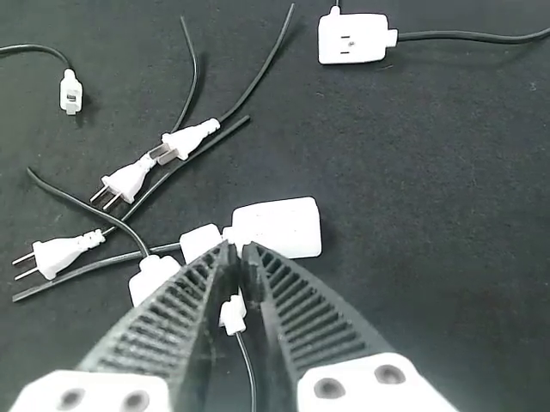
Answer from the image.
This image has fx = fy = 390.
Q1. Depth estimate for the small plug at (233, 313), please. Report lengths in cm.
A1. It's roughly 19.3 centimetres from the lens.

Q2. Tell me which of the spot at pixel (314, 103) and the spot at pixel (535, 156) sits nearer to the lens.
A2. The nearer one is the spot at pixel (535, 156).

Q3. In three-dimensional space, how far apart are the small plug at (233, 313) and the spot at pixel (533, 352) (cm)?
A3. Straight line: 14.5 centimetres.

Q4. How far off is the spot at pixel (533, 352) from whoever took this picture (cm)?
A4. I'd say 18.6 centimetres.

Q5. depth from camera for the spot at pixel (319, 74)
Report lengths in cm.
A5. Around 29.7 centimetres.

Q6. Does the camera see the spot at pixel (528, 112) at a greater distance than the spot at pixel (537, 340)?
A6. Yes.

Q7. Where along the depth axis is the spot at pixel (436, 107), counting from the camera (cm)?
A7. The spot at pixel (436, 107) sits about 26.7 centimetres away.

